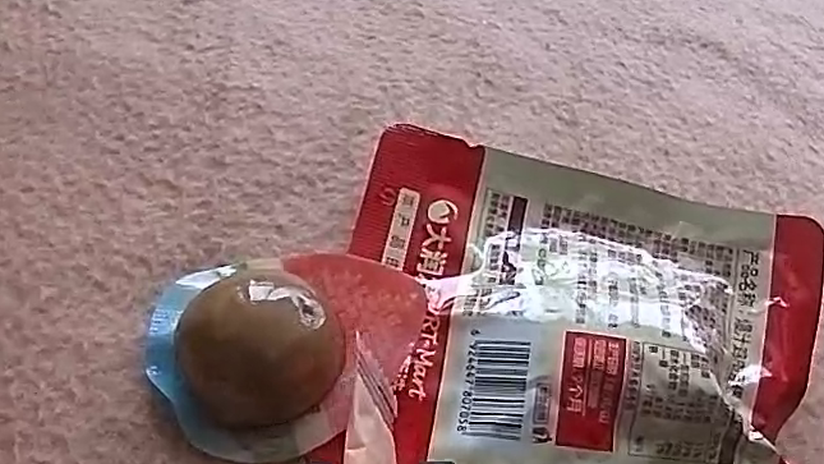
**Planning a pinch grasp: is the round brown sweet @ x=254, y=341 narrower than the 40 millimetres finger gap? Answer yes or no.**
Yes

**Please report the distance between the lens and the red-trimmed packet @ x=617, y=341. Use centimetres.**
Approx. 14.1 centimetres

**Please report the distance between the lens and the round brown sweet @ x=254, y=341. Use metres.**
Approx. 0.127 metres

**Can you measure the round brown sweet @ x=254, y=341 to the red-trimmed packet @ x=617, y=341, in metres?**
Approx. 0.066 metres

